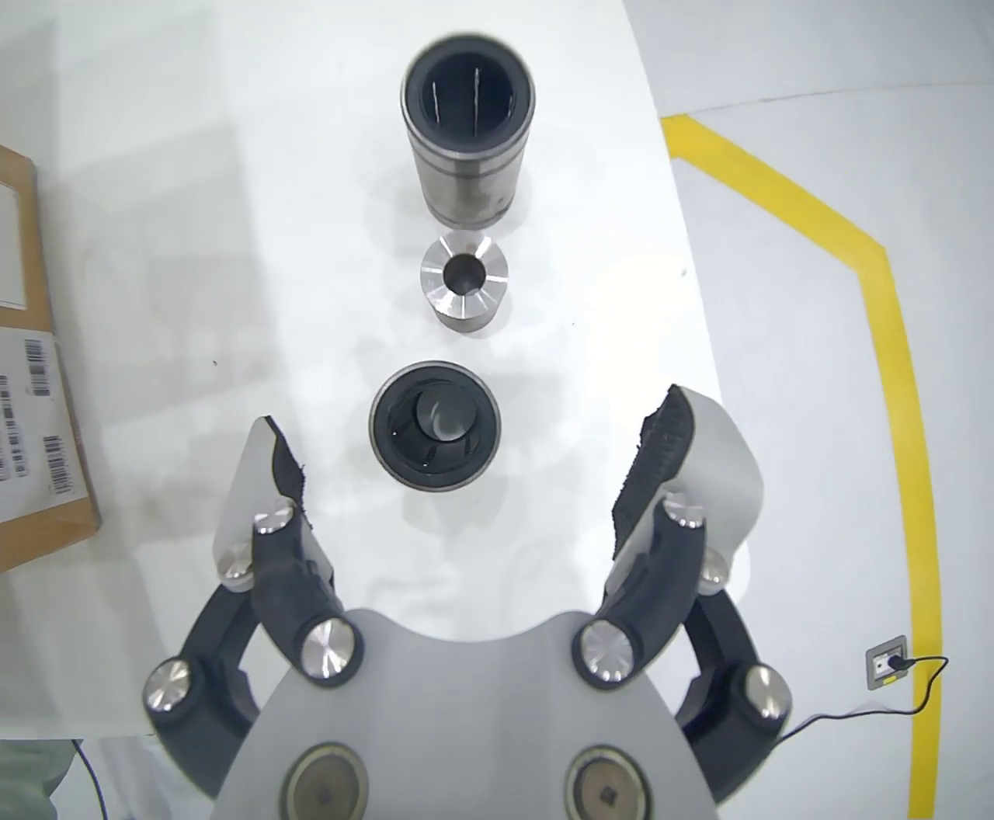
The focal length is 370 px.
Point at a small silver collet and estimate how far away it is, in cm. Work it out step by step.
Pixel: (465, 282)
Edges: (428, 301), (504, 257)
Size in pixels = sqrt((504 - 428)^2 + (301 - 257)^2) = 88 px
Physical size: about 3.8 cm
Distance from the camera = focal length * physical size / size in pixels = 370 * 3.8 / 88 = 16.0 cm
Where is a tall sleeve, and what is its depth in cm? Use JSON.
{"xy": [468, 149], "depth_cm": 13.4}
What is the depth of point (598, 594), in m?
0.21
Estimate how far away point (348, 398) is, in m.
0.21
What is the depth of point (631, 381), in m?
0.21
